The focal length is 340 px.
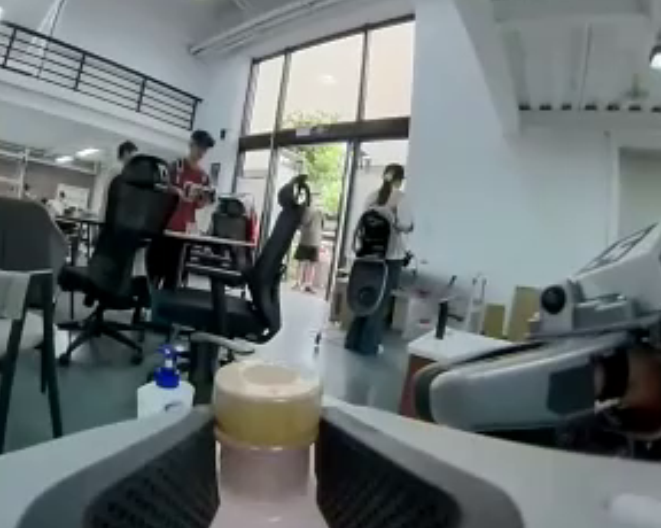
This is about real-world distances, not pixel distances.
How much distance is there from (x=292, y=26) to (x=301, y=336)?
5.327m

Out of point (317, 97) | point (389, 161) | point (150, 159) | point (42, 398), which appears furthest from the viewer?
point (317, 97)

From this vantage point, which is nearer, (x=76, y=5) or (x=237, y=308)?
(x=237, y=308)

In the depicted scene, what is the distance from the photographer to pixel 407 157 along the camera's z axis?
445.4cm

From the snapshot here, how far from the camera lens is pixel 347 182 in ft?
17.386

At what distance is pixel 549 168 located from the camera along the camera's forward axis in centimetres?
360.8

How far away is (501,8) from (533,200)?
91.15 inches

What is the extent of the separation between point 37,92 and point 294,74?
178.41 inches

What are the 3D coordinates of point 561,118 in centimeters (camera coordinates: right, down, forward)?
(267.0, -158.6, 350.5)

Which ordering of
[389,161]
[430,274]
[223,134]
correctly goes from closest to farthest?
[430,274]
[389,161]
[223,134]

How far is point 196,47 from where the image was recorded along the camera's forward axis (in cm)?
608.2

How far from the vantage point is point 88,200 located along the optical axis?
594.5cm

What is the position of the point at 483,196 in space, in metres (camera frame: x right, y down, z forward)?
(1.807, -0.772, 3.976)

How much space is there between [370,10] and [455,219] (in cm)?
362.2

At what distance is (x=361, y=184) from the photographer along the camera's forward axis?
526.0 centimetres

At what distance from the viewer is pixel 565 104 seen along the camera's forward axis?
10.851ft

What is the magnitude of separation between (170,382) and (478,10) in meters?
2.529

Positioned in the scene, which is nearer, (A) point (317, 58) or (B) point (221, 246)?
(B) point (221, 246)

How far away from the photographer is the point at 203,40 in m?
6.124

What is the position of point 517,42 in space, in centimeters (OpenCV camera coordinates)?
(159.5, -175.6, 243.1)

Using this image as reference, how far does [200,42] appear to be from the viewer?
611.8 centimetres

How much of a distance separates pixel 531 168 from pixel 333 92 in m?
3.338

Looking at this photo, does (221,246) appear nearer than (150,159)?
No
